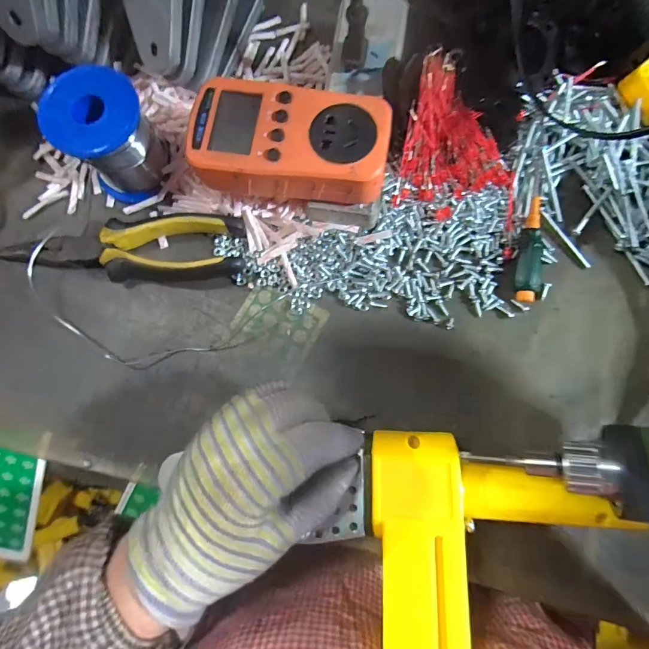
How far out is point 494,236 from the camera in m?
0.28

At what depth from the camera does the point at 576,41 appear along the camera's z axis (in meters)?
0.28

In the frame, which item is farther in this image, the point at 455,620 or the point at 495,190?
the point at 495,190

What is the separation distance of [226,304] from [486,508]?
0.21m

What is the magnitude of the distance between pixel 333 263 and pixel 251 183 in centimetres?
7.9

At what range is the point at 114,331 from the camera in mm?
269

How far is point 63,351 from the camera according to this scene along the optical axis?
0.861 feet

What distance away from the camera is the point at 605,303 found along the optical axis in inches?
10.63

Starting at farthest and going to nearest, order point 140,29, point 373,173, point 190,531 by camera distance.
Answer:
point 140,29 → point 373,173 → point 190,531

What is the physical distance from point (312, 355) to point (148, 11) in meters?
0.26

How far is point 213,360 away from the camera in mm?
266

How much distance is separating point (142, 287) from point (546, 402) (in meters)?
0.30

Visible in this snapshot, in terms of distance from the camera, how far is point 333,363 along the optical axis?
0.27 meters

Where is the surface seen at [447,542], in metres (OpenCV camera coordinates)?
(0.063, 0.112, 0.191)

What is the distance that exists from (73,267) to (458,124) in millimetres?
299

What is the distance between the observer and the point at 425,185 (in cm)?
27.4

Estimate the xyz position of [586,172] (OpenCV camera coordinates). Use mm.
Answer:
(199, -116, 282)

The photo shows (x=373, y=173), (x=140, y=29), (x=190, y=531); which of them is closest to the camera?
(x=190, y=531)

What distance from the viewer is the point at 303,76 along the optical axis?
30.6 cm

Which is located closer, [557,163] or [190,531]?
[190,531]

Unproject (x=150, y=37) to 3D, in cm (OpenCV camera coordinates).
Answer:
(-12.1, -20.0, 25.9)

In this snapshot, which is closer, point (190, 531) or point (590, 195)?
point (190, 531)

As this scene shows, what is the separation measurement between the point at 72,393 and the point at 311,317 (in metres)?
0.18
